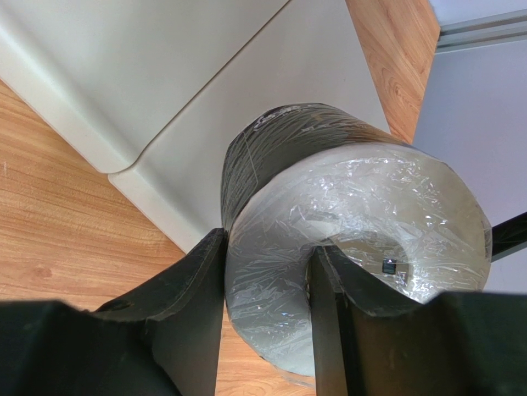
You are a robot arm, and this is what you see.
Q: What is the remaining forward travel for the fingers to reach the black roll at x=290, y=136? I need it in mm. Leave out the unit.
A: 34
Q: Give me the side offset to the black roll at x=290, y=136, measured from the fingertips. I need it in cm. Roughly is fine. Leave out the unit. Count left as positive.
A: -1
